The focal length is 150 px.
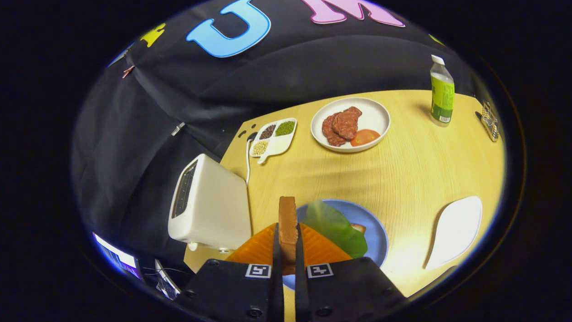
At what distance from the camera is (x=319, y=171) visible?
0.325 metres

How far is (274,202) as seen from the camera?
1.092 ft

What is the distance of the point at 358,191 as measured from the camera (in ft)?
0.818

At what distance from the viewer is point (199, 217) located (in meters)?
0.208

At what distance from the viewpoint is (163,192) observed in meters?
0.615

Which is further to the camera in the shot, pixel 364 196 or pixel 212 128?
pixel 212 128

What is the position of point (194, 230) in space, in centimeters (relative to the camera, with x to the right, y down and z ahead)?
(-15.3, 13.0, 18.7)

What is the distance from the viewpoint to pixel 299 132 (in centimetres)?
44.6

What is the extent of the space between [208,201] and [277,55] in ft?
1.801

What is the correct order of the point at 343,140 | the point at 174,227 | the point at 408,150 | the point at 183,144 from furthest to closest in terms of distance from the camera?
the point at 183,144 > the point at 343,140 > the point at 408,150 > the point at 174,227

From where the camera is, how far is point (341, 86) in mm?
458

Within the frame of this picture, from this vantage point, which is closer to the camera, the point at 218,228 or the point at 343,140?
the point at 218,228

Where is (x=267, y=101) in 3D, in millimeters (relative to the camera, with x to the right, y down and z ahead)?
(-85, -301, 612)

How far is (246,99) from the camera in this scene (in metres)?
0.617

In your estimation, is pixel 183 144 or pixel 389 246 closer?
pixel 389 246

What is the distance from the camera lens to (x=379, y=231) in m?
0.169

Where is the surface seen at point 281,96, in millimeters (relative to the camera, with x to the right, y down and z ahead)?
(-19, -310, 570)

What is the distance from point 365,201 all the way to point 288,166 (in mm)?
216

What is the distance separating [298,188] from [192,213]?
0.739 ft

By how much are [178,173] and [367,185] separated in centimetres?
91.4

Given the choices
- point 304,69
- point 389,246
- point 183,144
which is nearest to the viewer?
point 389,246

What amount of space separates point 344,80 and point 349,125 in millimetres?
265

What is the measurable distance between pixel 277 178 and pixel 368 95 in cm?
42.1
